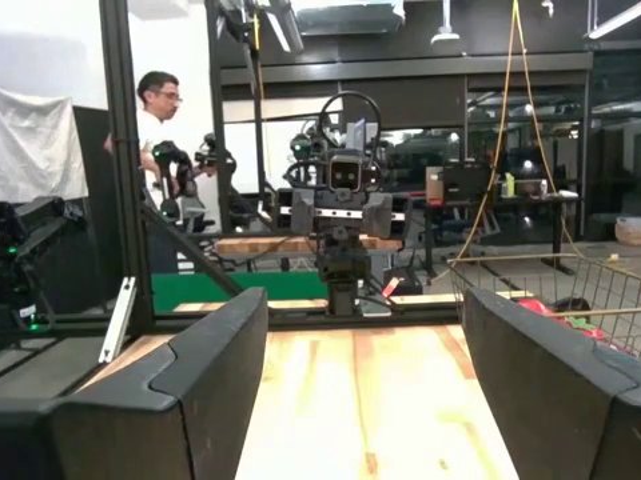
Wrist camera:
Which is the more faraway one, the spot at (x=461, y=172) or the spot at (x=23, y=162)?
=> The spot at (x=461, y=172).
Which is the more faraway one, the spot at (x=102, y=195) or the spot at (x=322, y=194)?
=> The spot at (x=102, y=195).
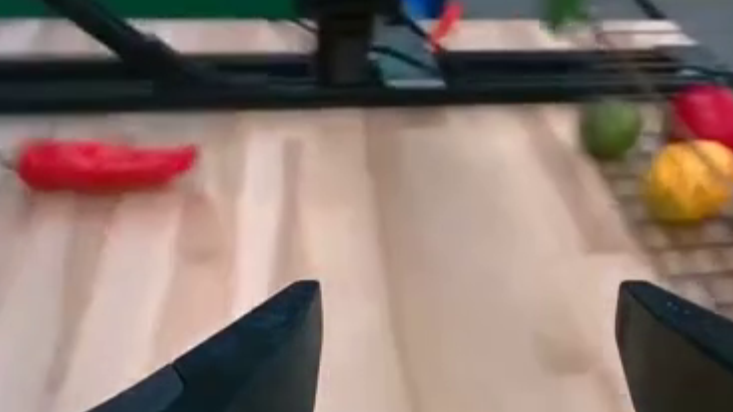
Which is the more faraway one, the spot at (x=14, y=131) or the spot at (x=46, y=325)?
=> The spot at (x=14, y=131).
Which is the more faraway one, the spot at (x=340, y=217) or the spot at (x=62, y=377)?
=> The spot at (x=340, y=217).
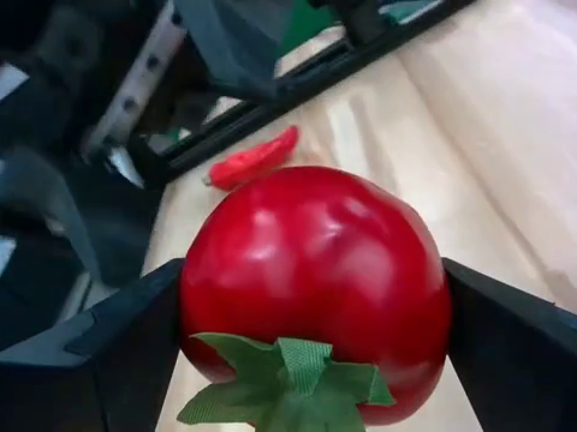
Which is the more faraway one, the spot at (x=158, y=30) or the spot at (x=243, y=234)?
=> The spot at (x=158, y=30).
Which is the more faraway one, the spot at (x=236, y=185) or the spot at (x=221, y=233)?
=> The spot at (x=236, y=185).
